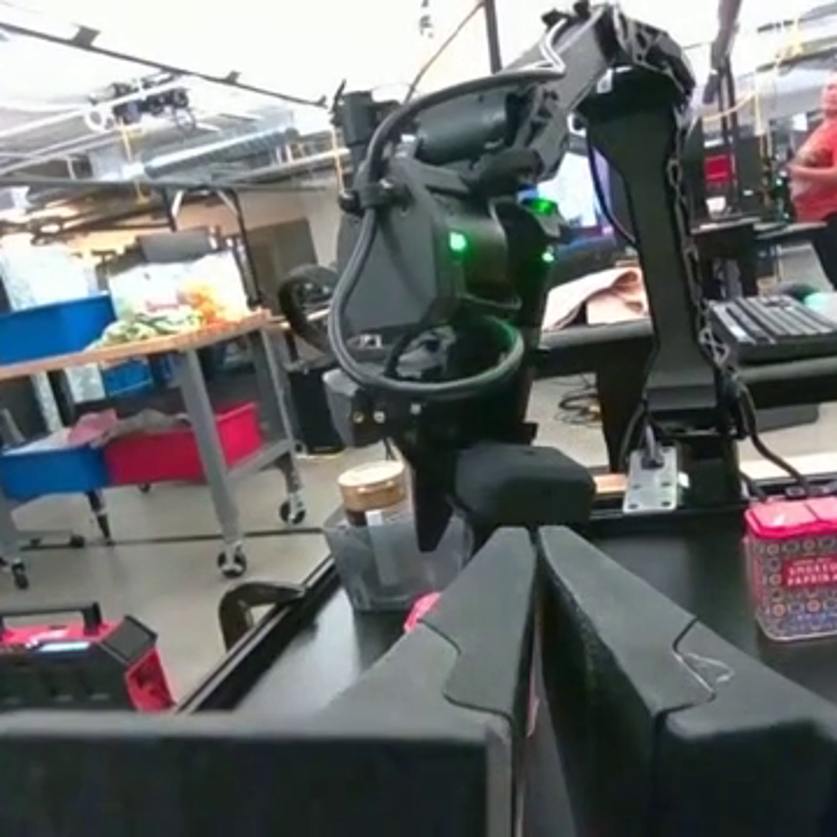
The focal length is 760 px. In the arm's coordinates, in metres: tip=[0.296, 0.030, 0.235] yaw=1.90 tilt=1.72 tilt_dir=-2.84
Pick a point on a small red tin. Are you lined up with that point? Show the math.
Small red tin: pixel (800, 545)
Going straight down, the gripper lands: below the picture
Offset right in the picture ≈ 0.180 m
Offset up in the picture ≈ 0.356 m
Picture right, in the arm's axes = (cos(yaw), sin(yaw)) = (cos(1.90), sin(1.90)) = (-0.323, 0.946)
Picture up, in the arm's axes = (-sin(yaw), cos(yaw)) = (-0.946, -0.323)
Move = offset right · picture right + offset up · picture up = 0.180 · (-0.323, 0.946) + 0.356 · (-0.946, -0.323) = (-0.395, 0.055) m
Target = tip + move = (0.296, 0.030) + (-0.395, 0.055) = (-0.099, 0.085) m
Distance to move = √((-0.395)² + 0.055²) = 0.399 m
Lined up (within 0.02 m)? 0.399 ≥ 0.02, so no
